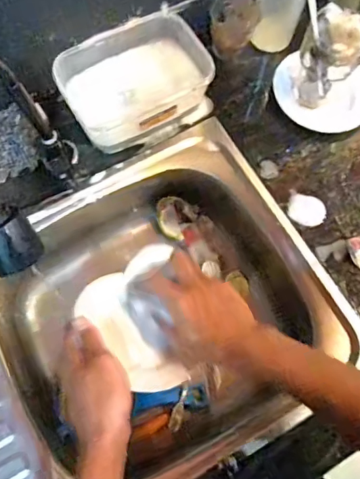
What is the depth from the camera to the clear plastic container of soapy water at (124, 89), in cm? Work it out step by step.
Opposite edges: (73, 116), (205, 47)
Physical size across the view ≈ 21.0 cm
Size in the image = √((205 − 73)² + (116 − 47)²) = 149 px
Focal length ≈ 470 px
Distance = focal length × physical size ÷ size in the image = 470 × 21.0 ÷ 149 = 66.2 cm
